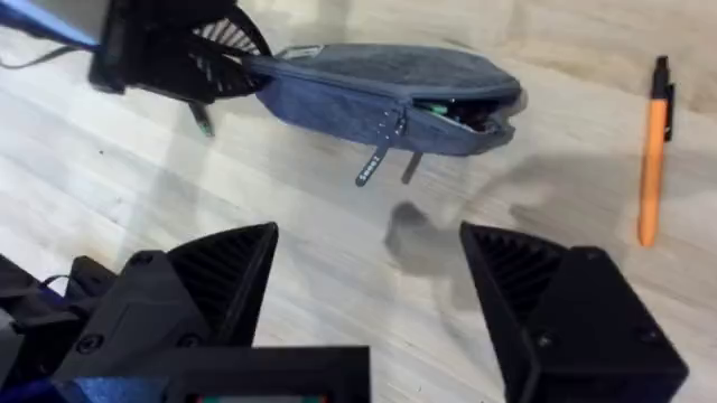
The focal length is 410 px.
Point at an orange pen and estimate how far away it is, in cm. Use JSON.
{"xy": [652, 151], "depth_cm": 30.9}
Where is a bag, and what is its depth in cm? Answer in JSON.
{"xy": [381, 94], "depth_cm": 29.2}
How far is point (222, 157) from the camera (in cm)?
45.0
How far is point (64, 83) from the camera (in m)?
0.53
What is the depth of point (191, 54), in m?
0.30
